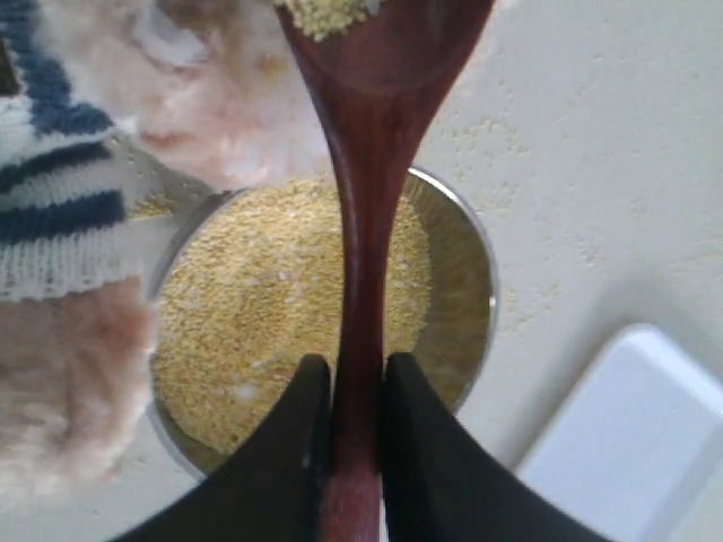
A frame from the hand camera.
Measured from the camera, point <436, 239> is 9.2 inches away.
Measured point to point, point <436, 239> and point <289, 204> are 2.6 inches apart.
Of point <453, 479> and point <687, 175>, the one in front from the camera's view is point <453, 479>.
The distance of point <347, 465> from point <564, 313> is about 10.5 inches.
The estimated depth of point <564, 313> from the camera is 13.2 inches.
Straight-line distance, point <453, 479> to point <529, 173>: 9.7 inches.
The distance between the lens and point <347, 465> is 4.0 inches.
Point <529, 173> appears at a camera distance of 11.7 inches.
